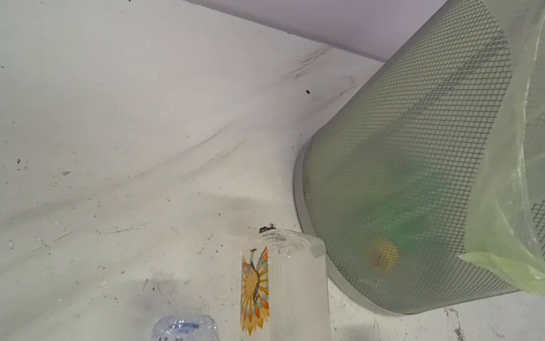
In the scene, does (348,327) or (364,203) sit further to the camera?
(348,327)

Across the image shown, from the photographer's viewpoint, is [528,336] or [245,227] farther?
[528,336]

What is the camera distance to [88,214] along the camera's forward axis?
1.099ft

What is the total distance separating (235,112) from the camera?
470 millimetres

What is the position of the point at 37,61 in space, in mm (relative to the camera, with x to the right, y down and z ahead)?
(-208, -89, 364)

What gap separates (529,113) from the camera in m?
0.261

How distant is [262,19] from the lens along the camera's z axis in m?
0.597

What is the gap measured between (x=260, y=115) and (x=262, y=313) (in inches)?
8.89

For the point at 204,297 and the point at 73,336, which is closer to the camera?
the point at 73,336

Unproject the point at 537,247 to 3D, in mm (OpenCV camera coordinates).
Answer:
(162, 44, 285)

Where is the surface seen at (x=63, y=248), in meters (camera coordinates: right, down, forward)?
(-0.156, 0.054, 0.313)

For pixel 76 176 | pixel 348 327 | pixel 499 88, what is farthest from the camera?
pixel 348 327

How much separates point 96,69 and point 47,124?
75 mm

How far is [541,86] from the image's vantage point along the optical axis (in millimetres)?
254

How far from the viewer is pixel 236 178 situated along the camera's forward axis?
432 millimetres

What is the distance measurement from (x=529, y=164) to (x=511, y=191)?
1.9 centimetres

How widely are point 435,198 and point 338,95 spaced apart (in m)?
0.280

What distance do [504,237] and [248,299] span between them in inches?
7.20

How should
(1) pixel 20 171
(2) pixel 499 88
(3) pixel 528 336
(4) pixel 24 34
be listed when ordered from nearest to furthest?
1. (2) pixel 499 88
2. (1) pixel 20 171
3. (4) pixel 24 34
4. (3) pixel 528 336

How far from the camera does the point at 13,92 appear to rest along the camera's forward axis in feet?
1.118

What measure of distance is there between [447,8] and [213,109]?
233 millimetres

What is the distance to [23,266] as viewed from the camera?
0.294 metres

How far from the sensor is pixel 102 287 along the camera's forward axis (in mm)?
319
